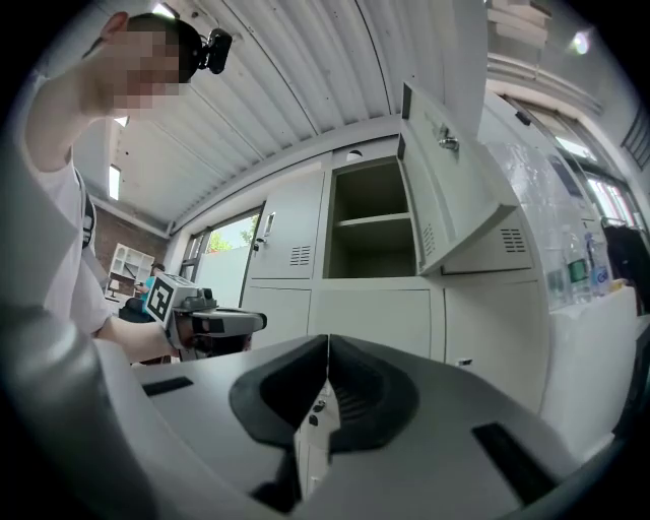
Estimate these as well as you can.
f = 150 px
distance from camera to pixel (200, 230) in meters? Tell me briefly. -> Relative to the camera, pixel (200, 230) sits at a depth of 2.76 m.
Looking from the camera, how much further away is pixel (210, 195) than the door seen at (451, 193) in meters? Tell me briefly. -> The depth of pixel (210, 195) exceeds that of the door seen at (451, 193) by 1.89 m.
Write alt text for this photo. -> Fisheye view from a gripper facing a bank of pale lockers with one door open, while a person wearing a head-mounted device stands on the left.
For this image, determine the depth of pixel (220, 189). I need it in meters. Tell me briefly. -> Pixel (220, 189) is at a depth of 1.93 m.
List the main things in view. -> In view are a person with a head-mounted device, pale lockers with one open door, dark gripper fingers, a device with a black-and-white square marker, plastic bottles, windows and a ribbed ceiling with lights.
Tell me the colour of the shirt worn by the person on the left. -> The shirt is white.
